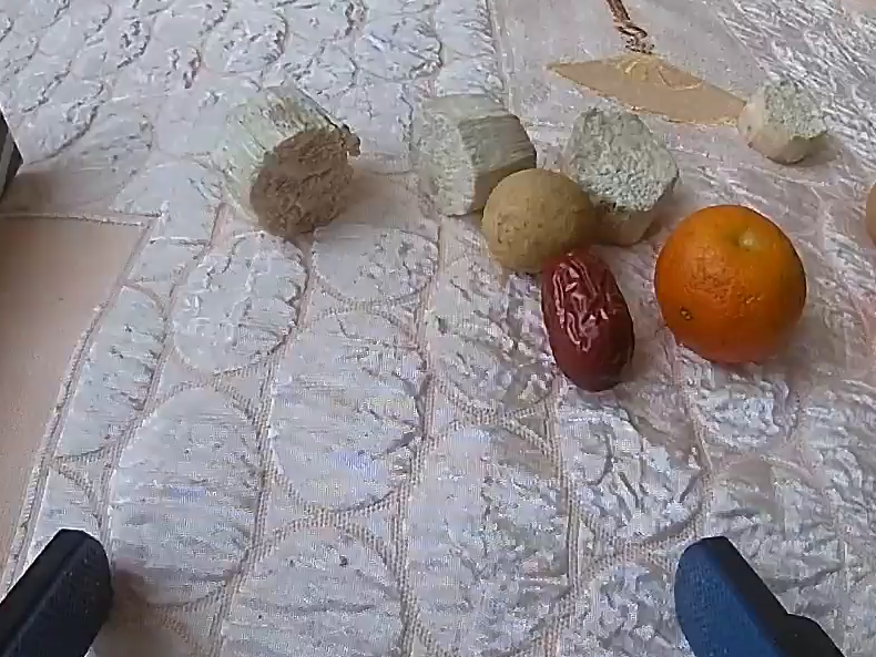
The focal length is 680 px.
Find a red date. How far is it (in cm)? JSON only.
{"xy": [586, 319], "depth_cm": 12.6}
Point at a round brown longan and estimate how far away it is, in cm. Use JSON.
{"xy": [538, 219], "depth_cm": 13.9}
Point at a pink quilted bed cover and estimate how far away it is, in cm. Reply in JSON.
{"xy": [355, 478], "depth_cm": 12.3}
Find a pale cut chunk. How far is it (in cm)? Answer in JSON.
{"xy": [622, 175], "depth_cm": 15.3}
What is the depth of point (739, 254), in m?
0.12
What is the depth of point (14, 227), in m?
0.17
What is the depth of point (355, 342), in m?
0.14
